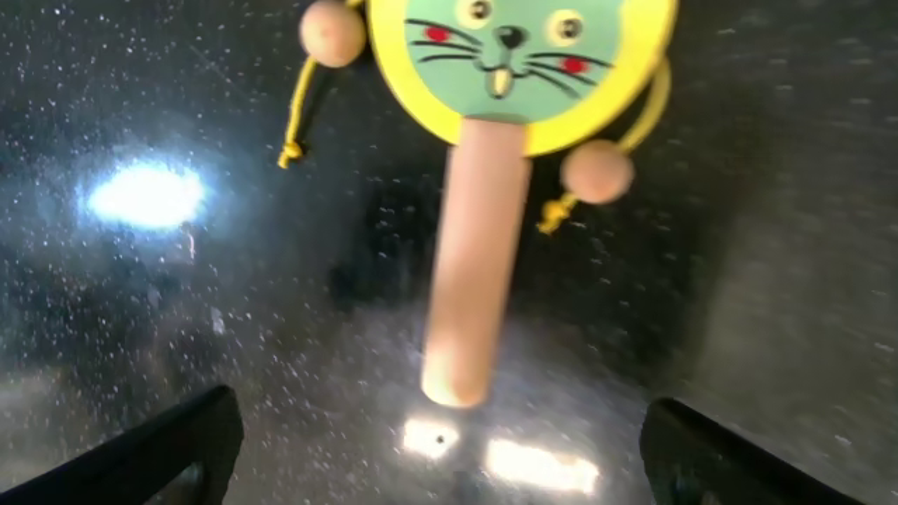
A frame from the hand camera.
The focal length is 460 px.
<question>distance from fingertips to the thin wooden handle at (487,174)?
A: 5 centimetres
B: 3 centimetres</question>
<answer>A: 5 centimetres</answer>
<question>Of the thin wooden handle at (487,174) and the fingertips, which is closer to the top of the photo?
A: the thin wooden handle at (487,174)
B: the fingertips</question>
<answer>A: the thin wooden handle at (487,174)</answer>
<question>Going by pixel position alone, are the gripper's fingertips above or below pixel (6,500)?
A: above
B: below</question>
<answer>A: above</answer>
